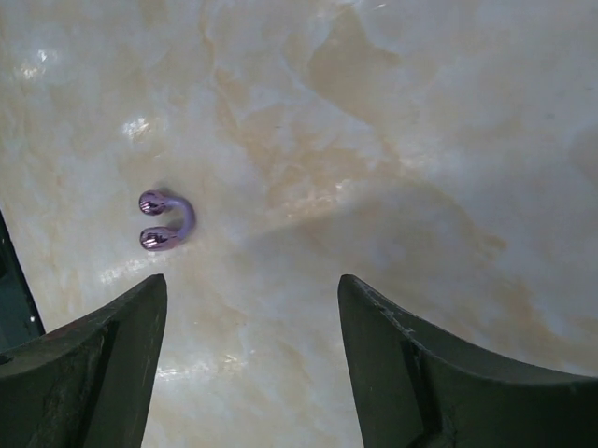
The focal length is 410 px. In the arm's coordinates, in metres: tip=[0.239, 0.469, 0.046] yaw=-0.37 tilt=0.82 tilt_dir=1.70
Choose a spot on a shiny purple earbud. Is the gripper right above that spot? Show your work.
Shiny purple earbud: at (160, 238)
Going straight down, the gripper lands at: (282, 265)
Gap right in the picture: about -0.057 m
Gap up in the picture: about 0.008 m
Picture right, in the arm's axes = (cos(yaw), sin(yaw)) = (cos(-0.37), sin(-0.37)) = (0.932, -0.362)
Picture up, in the arm's axes = (-sin(yaw), cos(yaw)) = (0.362, 0.932)
Move = gap right * picture right + gap up * picture up = -0.057 * (0.932, -0.362) + 0.008 * (0.362, 0.932) = (-0.050, 0.028) m
Target = tip + move = (0.239, 0.469) + (-0.050, 0.028) = (0.189, 0.497) m
Distance to move = sqrt((-0.050)^2 + 0.028^2) = 0.057 m
Lined up (within 0.02 m)? 0.057 >= 0.02, so no
